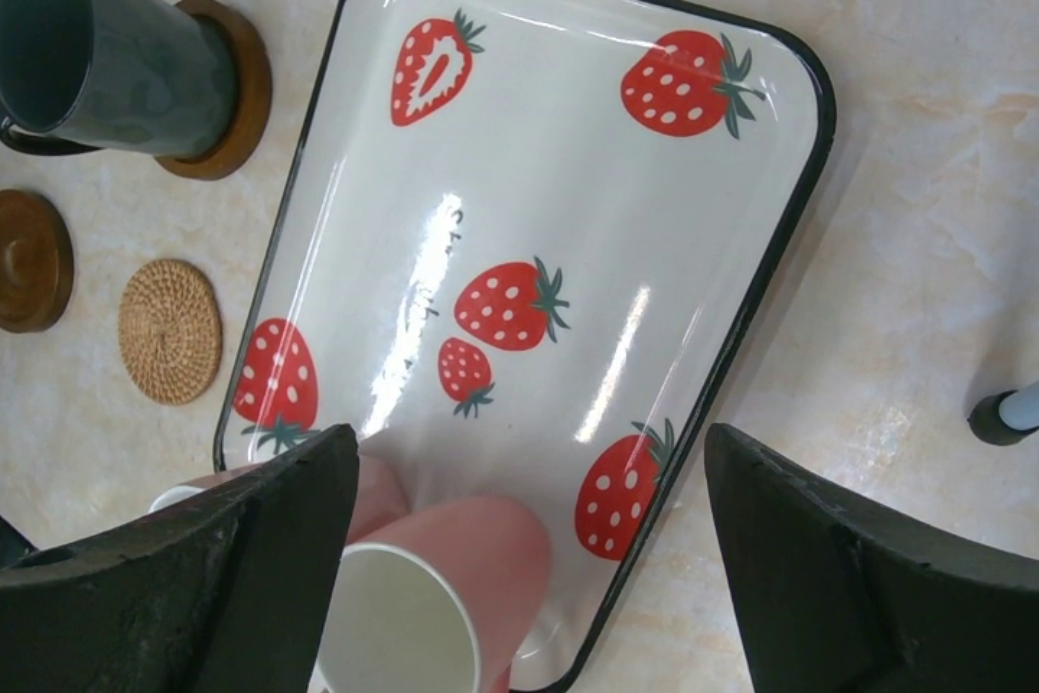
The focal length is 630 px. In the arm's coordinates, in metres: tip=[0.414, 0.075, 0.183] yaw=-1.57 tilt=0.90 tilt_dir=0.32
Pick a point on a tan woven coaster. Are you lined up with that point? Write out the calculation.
Tan woven coaster: pixel (166, 311)
Spot straight below the gripper: (658, 385)
Error right in the image ≈ -0.335 m
Error up in the image ≈ 0.037 m
Image right, in the arm's axes = (cos(yaw), sin(yaw)) = (cos(-1.57), sin(-1.57)) = (0.001, -1.000)
Image up, in the arm's axes = (-sin(yaw), cos(yaw)) = (1.000, 0.001)
Move = error right × image right + error up × image up = -0.335 × (0.001, -1.000) + 0.037 × (1.000, 0.001) = (0.037, 0.335) m
Target = tip + move = (0.414, 0.075) + (0.037, 0.335) = (0.451, 0.410) m
Distance to move = √(0.037² + 0.335²) = 0.337 m
Lined up (within 0.02 m)? 0.337 ≥ 0.02, so no
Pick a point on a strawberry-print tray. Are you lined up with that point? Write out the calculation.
Strawberry-print tray: pixel (562, 152)
Spot straight below the gripper: (658, 385)
Error right in the image ≈ -0.049 m
Error up in the image ≈ 0.114 m
Image right, in the arm's axes = (cos(yaw), sin(yaw)) = (cos(-1.57), sin(-1.57)) = (0.001, -1.000)
Image up, in the arm's axes = (-sin(yaw), cos(yaw)) = (1.000, 0.001)
Move = error right × image right + error up × image up = -0.049 × (0.001, -1.000) + 0.114 × (1.000, 0.001) = (0.114, 0.049) m
Target = tip + move = (0.414, 0.075) + (0.114, 0.049) = (0.528, 0.124) m
Distance to move = √(0.114² + 0.049²) = 0.124 m
Lined up (within 0.02 m)? 0.124 ≥ 0.02, so no
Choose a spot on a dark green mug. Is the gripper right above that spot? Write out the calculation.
Dark green mug: pixel (111, 71)
Spot straight below the gripper: (658, 385)
Error right in the image ≈ -0.258 m
Error up in the image ≈ 0.153 m
Image right, in the arm's axes = (cos(yaw), sin(yaw)) = (cos(-1.57), sin(-1.57)) = (0.001, -1.000)
Image up, in the arm's axes = (-sin(yaw), cos(yaw)) = (1.000, 0.001)
Move = error right × image right + error up × image up = -0.258 × (0.001, -1.000) + 0.153 × (1.000, 0.001) = (0.153, 0.258) m
Target = tip + move = (0.414, 0.075) + (0.153, 0.258) = (0.567, 0.333) m
Distance to move = √(0.153² + 0.258²) = 0.300 m
Lined up (within 0.02 m)? 0.300 ≥ 0.02, so no
